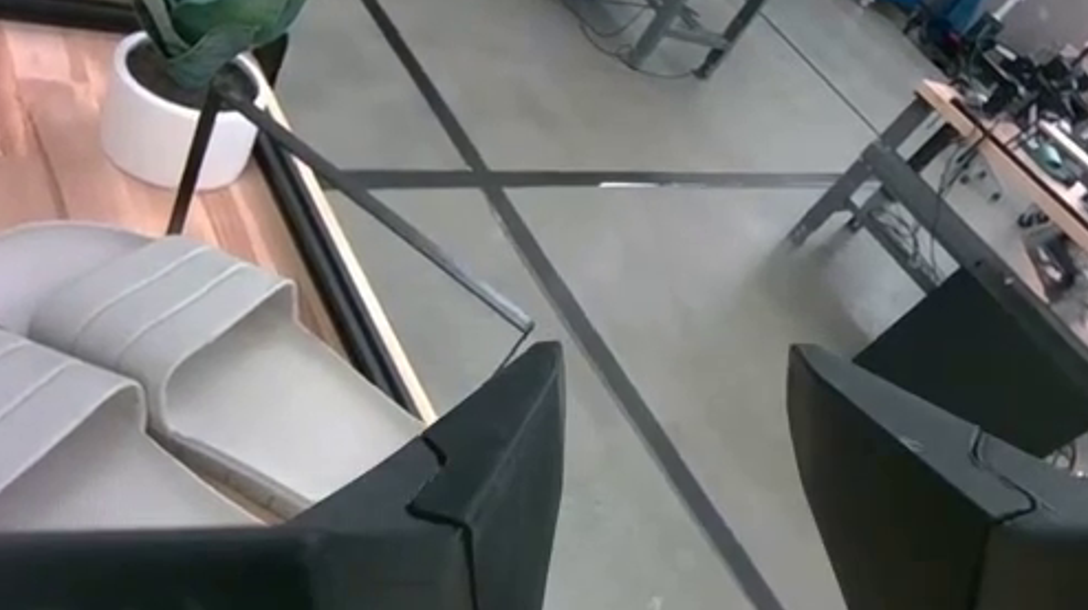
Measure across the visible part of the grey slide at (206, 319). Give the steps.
Real size: about 8.9 cm
Edges: (150, 406), (244, 262)
Size in pixels = sqrt((244 - 150)^2 + (406 - 262)^2) = 172 px
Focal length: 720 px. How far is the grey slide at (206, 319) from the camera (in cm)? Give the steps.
Depth = focal length * real size / size in pixels = 720 * 8.9 / 172 = 37.3 cm
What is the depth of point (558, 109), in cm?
281.4
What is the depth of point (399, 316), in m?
1.696
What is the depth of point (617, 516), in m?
1.637
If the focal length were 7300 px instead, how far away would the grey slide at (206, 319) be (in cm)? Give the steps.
Depth = focal length * real size / size in pixels = 7300 * 8.9 / 172 = 377.7 cm
